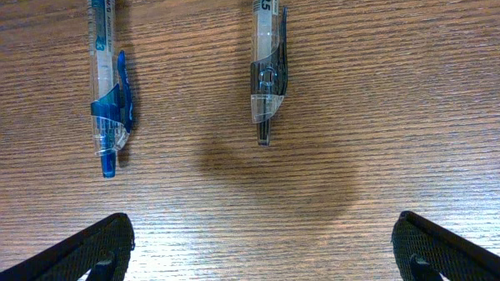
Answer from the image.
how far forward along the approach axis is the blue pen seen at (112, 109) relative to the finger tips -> 3.7 cm ahead.
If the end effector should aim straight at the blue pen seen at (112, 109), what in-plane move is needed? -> Jog 6.6 cm left and 3.0 cm up.
